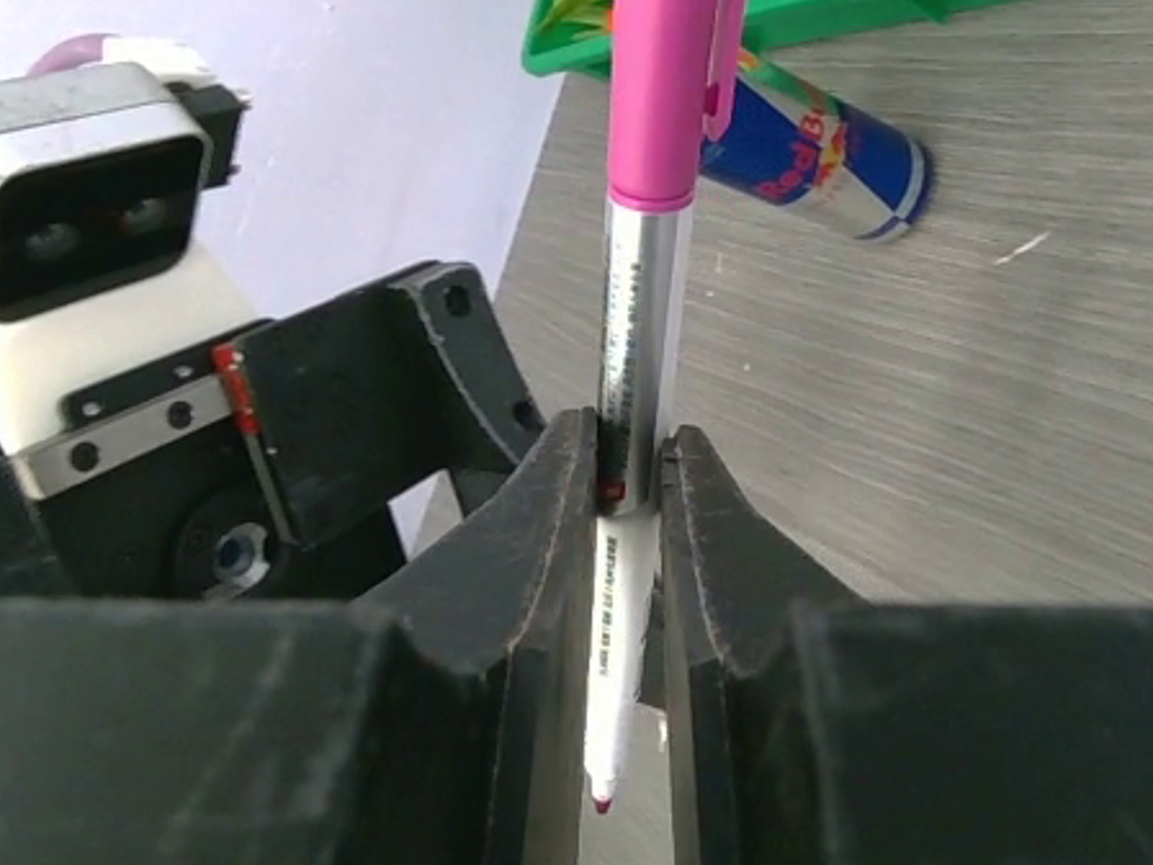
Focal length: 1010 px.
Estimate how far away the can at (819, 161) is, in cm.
40.9
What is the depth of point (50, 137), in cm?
17.5
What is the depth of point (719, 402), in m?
0.526
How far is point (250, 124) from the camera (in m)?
0.695
